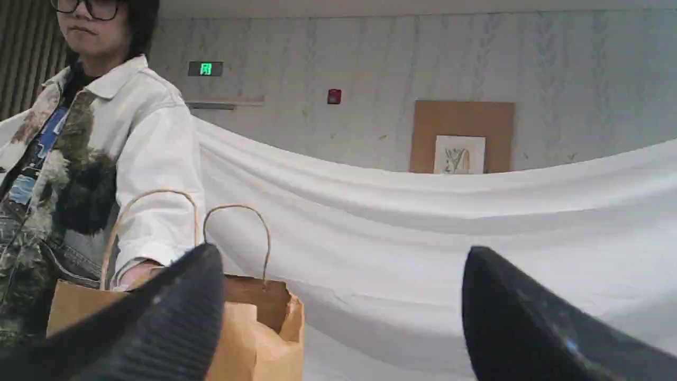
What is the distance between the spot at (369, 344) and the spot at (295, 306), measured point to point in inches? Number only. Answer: 32.4
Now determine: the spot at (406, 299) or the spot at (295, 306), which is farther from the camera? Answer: spot at (406, 299)
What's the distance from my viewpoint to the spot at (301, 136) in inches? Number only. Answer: 165.4
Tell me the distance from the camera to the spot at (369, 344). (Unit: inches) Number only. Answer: 47.4
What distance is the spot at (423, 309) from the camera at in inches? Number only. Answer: 45.9
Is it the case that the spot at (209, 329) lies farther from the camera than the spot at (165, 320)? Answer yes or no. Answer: yes
